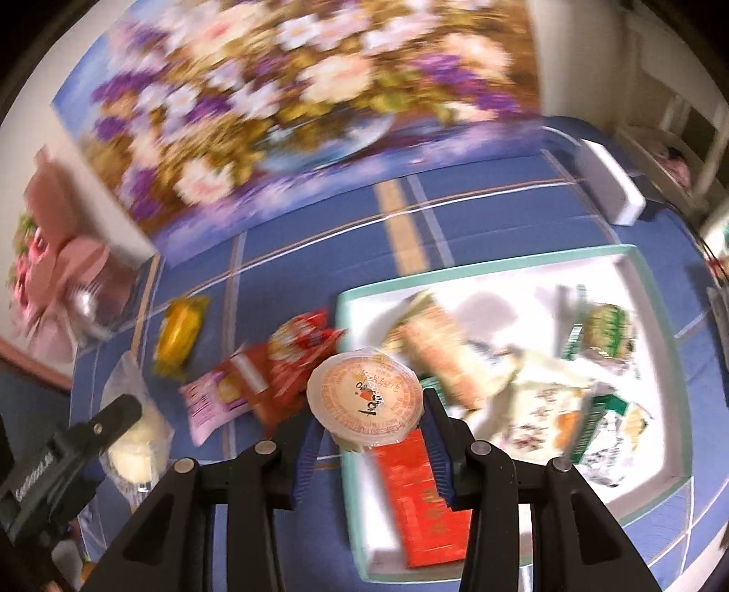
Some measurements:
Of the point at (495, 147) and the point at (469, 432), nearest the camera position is the point at (469, 432).
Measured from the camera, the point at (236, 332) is 11.2 inches away.
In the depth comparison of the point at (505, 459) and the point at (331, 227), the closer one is the point at (505, 459).
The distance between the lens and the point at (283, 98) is 8.5 inches.
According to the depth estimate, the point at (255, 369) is 8.2 inches from the camera.
